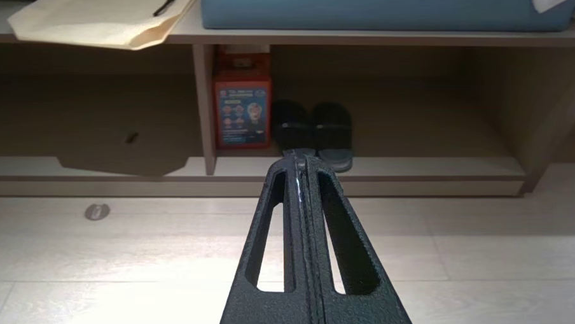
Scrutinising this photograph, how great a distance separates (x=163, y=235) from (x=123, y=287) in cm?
15.1

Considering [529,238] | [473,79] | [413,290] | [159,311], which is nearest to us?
[159,311]

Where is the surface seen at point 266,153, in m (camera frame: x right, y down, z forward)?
(-0.055, -0.021, 1.059)

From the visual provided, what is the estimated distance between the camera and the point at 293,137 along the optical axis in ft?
3.52

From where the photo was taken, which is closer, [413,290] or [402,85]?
[413,290]

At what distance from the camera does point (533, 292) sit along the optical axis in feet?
2.88

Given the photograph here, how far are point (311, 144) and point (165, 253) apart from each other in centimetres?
44.2

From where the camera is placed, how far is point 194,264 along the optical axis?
87.6cm

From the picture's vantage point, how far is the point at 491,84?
4.000 ft

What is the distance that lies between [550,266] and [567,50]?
47.2cm

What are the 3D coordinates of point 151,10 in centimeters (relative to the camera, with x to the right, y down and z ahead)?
(-26.9, -29.8, 81.5)

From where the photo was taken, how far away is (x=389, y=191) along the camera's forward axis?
1056mm

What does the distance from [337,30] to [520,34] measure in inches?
13.99

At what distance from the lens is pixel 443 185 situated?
1.05 meters

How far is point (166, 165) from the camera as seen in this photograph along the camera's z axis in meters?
1.01

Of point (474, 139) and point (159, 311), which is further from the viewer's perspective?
point (474, 139)

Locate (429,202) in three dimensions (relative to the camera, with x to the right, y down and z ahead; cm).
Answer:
(35.7, 10.4, 106.2)

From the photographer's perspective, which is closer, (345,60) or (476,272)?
(476,272)

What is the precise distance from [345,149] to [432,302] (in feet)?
1.34

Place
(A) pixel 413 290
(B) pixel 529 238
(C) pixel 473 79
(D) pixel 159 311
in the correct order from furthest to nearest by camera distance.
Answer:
(C) pixel 473 79, (B) pixel 529 238, (A) pixel 413 290, (D) pixel 159 311

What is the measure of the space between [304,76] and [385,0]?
59.2 cm

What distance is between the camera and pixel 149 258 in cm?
88.0

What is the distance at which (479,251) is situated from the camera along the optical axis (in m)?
0.95
